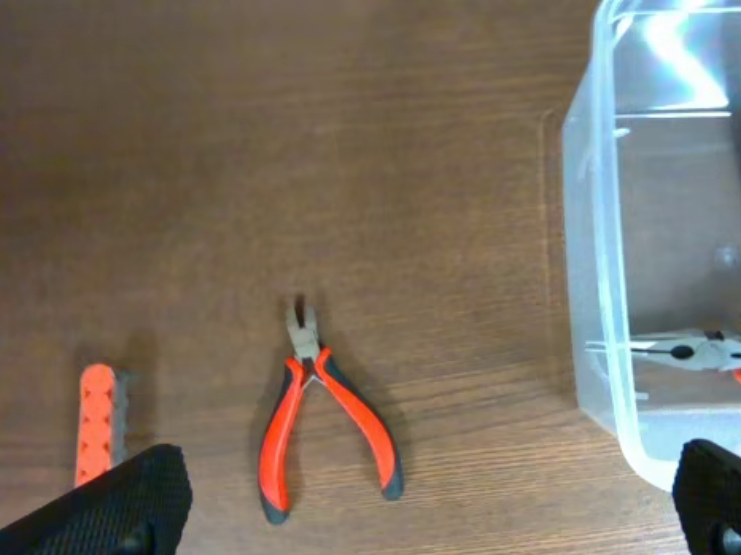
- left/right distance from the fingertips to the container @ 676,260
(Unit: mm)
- Right: 130 mm.
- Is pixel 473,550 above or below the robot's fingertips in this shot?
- Below.
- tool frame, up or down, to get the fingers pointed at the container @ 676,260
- Down.
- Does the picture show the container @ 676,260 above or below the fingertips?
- Above.
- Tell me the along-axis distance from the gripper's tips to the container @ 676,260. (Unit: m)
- 0.186 m.
